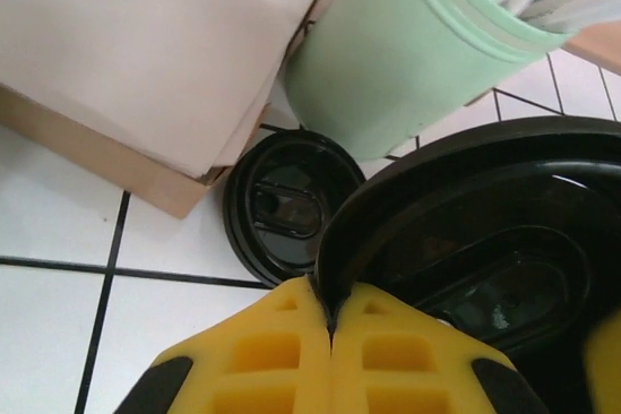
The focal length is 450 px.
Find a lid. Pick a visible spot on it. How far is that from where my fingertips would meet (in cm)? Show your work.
Where the fingertips would meet: at (332, 307), depth: about 9.4 cm
Lid: at (291, 182), depth: about 25.8 cm
Ahead = object depth - fingertip depth = 25.8 - 9.4 = 16.4 cm
Right of the fingertips: about -2.1 cm
Down from the fingertips: about -1.3 cm
Distance = sqrt(ahead^2 + right^2 + down^2) = sqrt(16.4^2 + (-2.1)^2 + (-1.3)^2) = 16.6 cm
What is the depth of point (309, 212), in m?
0.262
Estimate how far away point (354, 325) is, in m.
0.074
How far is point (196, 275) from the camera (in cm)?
23.7
